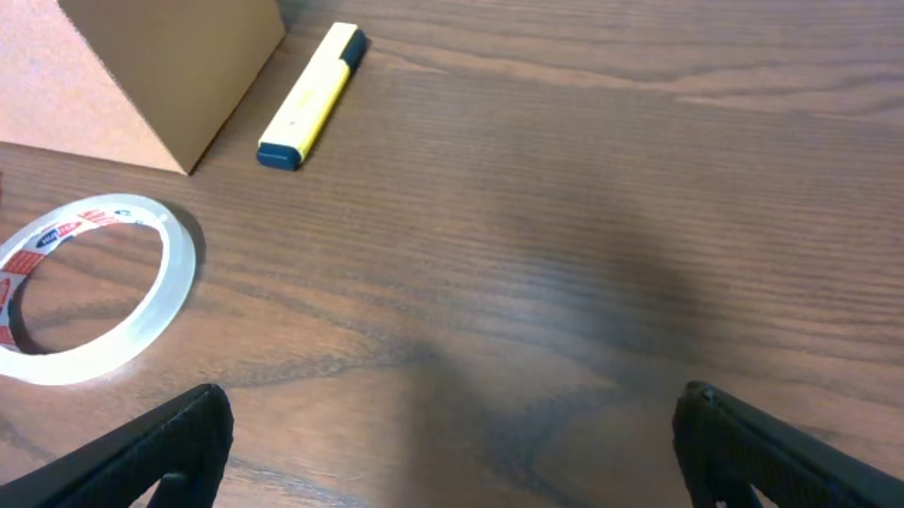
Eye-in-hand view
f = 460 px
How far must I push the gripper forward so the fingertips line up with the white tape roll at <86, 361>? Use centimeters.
8.0 centimeters
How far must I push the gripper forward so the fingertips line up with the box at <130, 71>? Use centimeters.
14.4 centimeters
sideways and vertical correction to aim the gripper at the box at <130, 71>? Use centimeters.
Left by 14.2 centimeters; up by 6.1 centimeters
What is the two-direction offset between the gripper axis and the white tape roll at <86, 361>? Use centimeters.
Left by 15.1 centimeters; down by 4.9 centimeters
